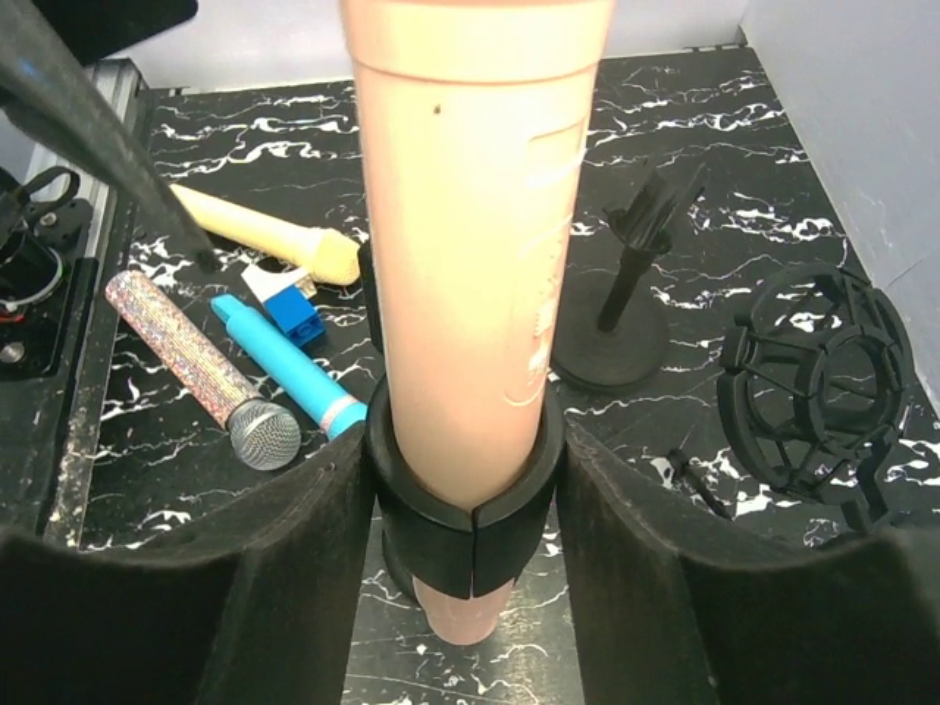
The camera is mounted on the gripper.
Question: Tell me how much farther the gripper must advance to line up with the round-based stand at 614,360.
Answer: 0.23 meters

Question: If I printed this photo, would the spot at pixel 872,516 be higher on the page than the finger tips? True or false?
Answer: false

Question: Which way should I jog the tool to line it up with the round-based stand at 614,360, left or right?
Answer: right

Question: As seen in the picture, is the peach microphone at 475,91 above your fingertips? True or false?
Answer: true

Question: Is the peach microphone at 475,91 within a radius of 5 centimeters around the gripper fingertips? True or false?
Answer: false

